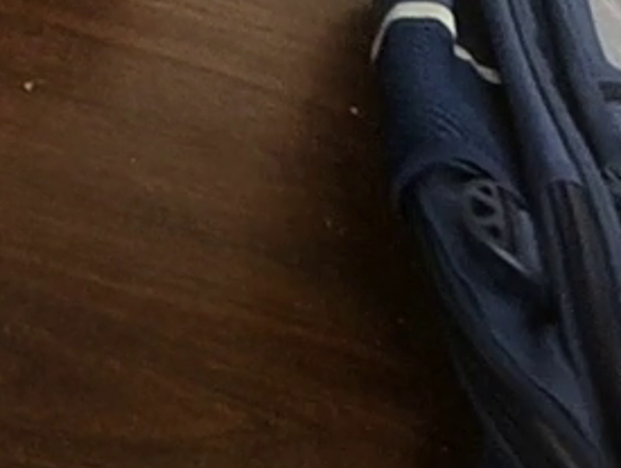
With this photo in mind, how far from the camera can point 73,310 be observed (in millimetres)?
233

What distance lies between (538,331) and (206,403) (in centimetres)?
10.6

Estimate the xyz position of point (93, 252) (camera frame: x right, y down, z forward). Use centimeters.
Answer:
(-7.1, 0.5, 24.4)

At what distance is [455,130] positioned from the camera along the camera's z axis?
0.774ft

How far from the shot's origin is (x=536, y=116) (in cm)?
24.1

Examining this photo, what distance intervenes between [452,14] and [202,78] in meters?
0.099

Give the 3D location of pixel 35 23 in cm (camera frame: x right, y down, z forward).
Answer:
(-10.4, -8.2, 27.2)

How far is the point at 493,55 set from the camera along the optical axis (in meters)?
0.265

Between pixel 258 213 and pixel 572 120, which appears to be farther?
pixel 258 213

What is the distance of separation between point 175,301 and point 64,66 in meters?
0.099

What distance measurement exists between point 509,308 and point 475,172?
4.4 centimetres

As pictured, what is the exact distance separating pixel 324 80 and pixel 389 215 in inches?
2.54

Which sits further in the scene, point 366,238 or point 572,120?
point 366,238

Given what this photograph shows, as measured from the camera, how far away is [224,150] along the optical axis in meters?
0.281

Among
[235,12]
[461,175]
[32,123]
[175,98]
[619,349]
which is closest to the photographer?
[619,349]

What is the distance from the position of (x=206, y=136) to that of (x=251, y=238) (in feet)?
0.142

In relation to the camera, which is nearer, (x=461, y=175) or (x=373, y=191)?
(x=461, y=175)

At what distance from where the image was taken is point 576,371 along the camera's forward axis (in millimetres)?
193

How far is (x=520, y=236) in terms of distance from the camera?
0.716 feet

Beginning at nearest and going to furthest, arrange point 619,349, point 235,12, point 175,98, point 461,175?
point 619,349 → point 461,175 → point 175,98 → point 235,12

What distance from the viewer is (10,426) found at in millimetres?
210

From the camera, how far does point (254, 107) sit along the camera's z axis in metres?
0.295

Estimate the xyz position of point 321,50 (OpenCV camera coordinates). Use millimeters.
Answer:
(5, -79, 321)
